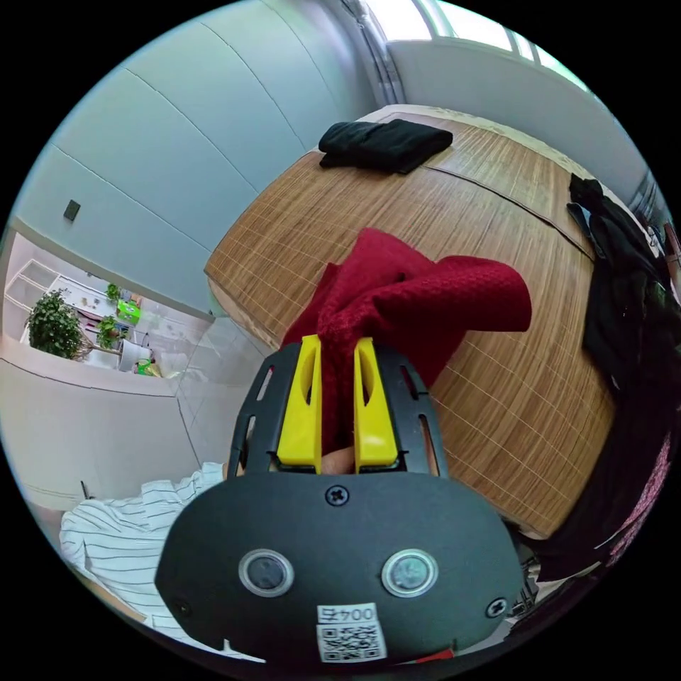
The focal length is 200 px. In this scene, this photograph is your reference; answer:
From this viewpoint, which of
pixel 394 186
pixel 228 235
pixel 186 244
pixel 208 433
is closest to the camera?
pixel 394 186

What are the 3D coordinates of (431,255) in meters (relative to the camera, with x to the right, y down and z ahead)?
(0.249, -0.245, 0.471)

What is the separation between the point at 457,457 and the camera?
356 mm

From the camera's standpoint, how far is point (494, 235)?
0.415m

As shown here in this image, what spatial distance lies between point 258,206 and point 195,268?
3.120 ft

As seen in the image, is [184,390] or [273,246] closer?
[273,246]

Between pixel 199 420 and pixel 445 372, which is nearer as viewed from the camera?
pixel 445 372

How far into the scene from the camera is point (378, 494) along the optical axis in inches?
1.82

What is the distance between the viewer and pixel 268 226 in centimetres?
70.7

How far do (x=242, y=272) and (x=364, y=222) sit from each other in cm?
49.2

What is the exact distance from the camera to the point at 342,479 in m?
0.050

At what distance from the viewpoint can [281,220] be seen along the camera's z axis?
0.691m

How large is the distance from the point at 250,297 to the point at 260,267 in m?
0.121

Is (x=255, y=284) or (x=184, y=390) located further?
(x=184, y=390)

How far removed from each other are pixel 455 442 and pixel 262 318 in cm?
64.0

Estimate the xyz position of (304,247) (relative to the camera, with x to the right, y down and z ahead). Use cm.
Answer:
(-12.1, -32.8, 61.4)

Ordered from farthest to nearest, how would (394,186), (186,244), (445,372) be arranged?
(186,244), (394,186), (445,372)

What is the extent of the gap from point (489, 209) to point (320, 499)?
2.565 ft

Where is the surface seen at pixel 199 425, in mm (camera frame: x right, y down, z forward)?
(-1393, 792, 1559)

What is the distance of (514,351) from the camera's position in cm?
35.7

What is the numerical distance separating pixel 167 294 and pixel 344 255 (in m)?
1.548

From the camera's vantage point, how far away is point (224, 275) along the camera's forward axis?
28.47 inches

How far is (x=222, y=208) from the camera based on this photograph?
1.184 metres
